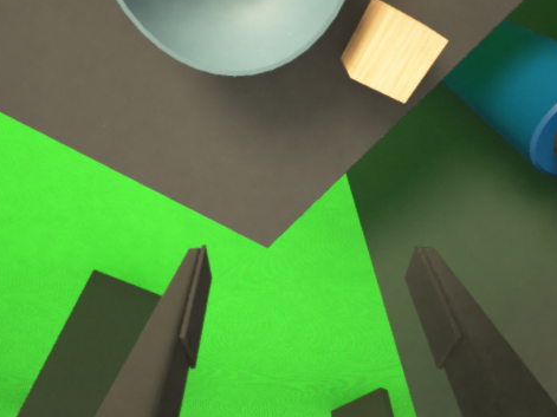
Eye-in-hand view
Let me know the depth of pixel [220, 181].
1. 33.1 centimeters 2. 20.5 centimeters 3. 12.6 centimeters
1
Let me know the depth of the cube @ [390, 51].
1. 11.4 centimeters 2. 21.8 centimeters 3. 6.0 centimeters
2
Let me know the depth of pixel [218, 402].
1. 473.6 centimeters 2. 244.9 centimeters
2
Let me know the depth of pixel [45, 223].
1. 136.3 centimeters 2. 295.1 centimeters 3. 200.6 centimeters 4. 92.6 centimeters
1
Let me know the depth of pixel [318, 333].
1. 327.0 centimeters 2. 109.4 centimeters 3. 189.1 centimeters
3
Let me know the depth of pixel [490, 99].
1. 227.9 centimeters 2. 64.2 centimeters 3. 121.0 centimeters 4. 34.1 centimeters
4
